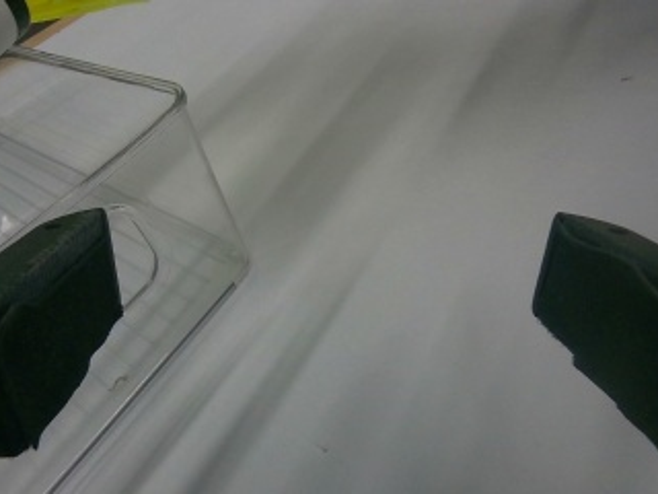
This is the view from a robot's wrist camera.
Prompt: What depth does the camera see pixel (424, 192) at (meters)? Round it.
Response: 0.19m

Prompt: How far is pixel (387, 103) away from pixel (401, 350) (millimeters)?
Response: 140mm

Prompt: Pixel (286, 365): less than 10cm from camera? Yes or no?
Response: no

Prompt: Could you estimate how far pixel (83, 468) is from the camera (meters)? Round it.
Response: 0.13m

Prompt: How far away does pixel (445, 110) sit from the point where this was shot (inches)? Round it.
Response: 9in

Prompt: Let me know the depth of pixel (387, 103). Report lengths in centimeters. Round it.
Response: 24cm

